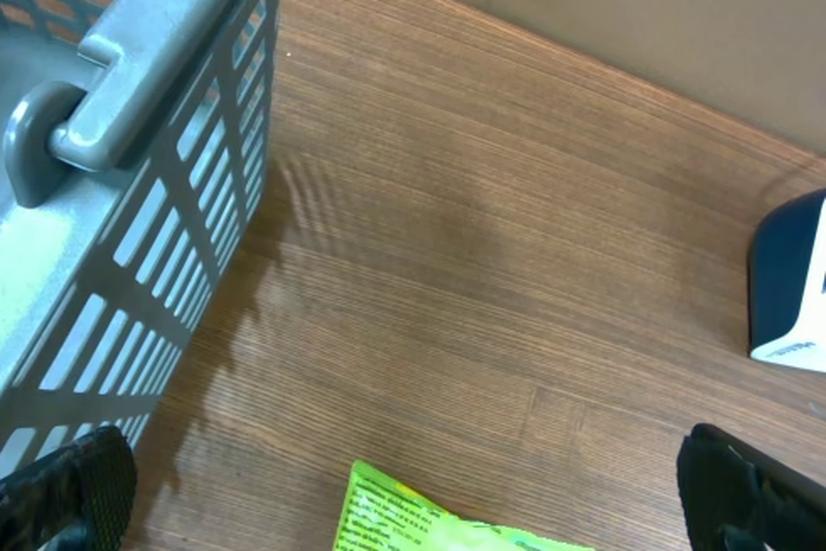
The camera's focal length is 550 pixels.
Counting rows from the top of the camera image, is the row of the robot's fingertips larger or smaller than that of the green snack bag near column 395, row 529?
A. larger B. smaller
B
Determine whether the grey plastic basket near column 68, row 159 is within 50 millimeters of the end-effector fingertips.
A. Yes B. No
B
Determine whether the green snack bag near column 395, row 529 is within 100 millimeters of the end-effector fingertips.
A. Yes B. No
B
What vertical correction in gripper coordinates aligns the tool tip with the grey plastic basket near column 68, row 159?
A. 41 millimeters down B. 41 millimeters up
B
